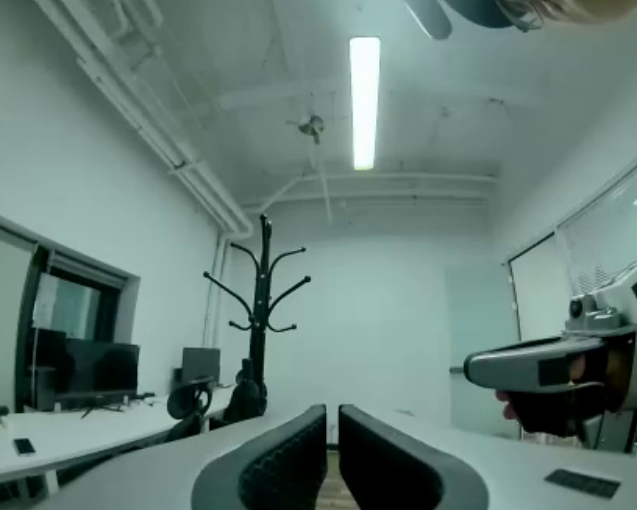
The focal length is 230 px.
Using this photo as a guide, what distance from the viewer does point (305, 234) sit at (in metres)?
3.45

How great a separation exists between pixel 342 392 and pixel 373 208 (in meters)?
2.61

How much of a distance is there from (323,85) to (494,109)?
1.84m

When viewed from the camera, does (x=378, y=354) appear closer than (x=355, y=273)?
Yes

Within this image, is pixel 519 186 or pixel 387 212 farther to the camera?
pixel 387 212

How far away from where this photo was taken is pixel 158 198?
211.4cm

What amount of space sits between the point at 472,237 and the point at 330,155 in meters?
2.32

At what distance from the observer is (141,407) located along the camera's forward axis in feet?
4.27

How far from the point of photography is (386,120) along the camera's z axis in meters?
2.51

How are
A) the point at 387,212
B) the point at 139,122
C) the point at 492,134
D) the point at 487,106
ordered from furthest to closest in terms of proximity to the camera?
1. the point at 387,212
2. the point at 492,134
3. the point at 487,106
4. the point at 139,122

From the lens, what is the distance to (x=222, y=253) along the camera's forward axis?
3.19m

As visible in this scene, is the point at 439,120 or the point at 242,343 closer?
the point at 439,120

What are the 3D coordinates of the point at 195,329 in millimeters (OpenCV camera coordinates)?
(-1479, 858, 2550)

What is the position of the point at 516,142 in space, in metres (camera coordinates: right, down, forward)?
(2.412, -1.505, 2.328)

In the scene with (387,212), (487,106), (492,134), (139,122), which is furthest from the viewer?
(387,212)

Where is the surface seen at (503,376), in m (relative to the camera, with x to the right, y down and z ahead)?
(0.133, 0.083, 0.126)

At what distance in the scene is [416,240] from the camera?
10.429 ft

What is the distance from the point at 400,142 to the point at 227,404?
3458 mm

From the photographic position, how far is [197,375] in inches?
85.09

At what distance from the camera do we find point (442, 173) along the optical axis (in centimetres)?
293.3

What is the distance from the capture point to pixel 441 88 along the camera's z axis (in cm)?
201.1

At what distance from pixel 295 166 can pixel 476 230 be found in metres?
2.79

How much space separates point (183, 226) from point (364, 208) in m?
2.44
